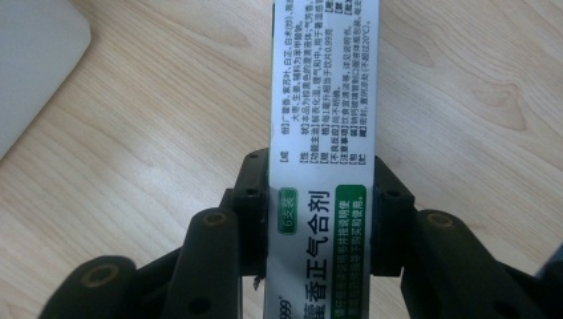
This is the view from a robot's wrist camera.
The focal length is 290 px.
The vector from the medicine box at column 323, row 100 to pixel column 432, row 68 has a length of 12.3 centimeters.
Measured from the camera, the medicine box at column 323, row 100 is 8.3 centimeters away.
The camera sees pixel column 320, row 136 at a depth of 8.3 centimeters.
